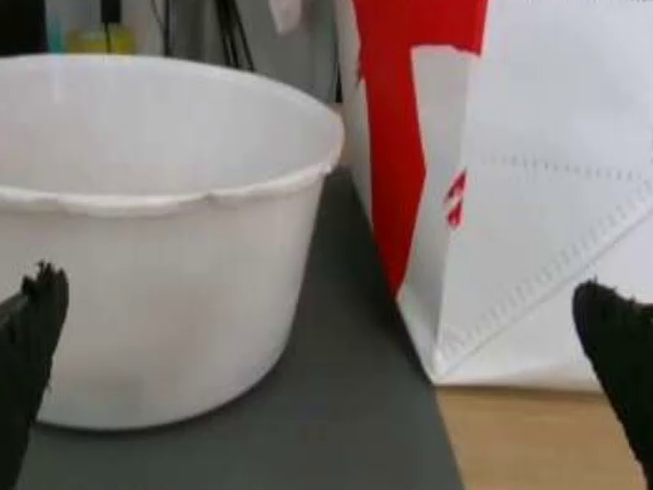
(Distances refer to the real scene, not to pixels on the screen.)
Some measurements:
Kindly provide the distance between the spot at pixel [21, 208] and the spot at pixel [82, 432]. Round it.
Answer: Around 0.09 m, point to point.
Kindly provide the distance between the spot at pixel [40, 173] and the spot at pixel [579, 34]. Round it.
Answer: Around 0.32 m, point to point.
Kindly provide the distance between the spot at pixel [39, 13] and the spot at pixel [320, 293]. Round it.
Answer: Around 0.74 m, point to point.
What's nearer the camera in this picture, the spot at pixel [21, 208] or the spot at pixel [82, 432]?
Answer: The spot at pixel [21, 208] is closer to the camera.
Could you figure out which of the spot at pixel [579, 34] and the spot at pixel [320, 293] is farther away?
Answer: The spot at pixel [320, 293], I'd say.
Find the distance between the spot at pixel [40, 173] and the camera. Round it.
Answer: I'd estimate 0.39 m.
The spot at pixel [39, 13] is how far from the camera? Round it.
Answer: 0.91 m, roughly.
